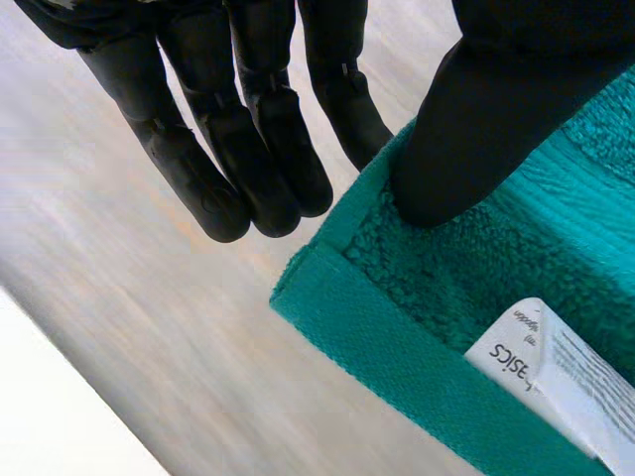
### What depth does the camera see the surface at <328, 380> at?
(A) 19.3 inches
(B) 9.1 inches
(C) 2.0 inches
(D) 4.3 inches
A

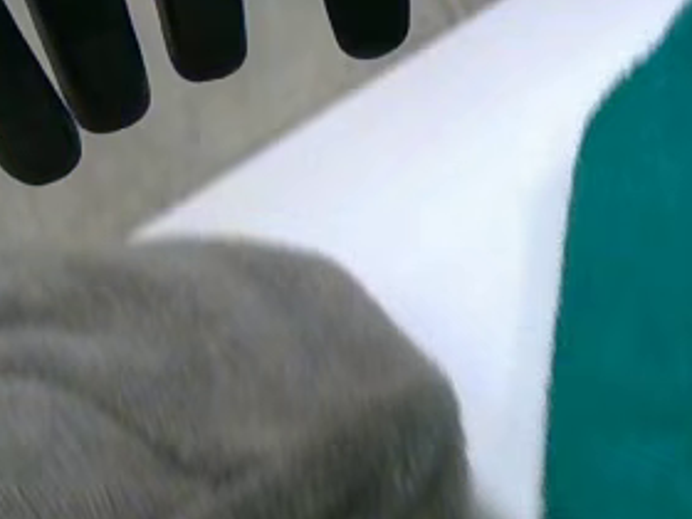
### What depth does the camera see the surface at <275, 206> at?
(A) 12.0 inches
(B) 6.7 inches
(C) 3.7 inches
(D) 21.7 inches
D

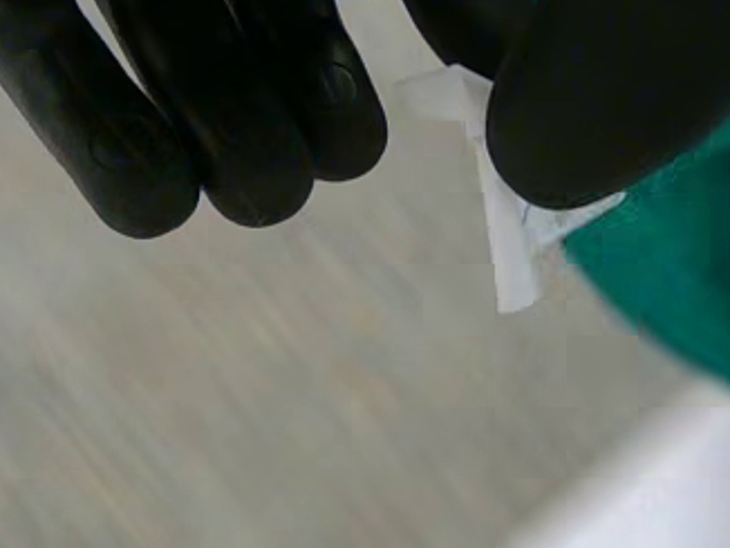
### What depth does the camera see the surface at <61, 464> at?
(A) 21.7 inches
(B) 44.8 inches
A

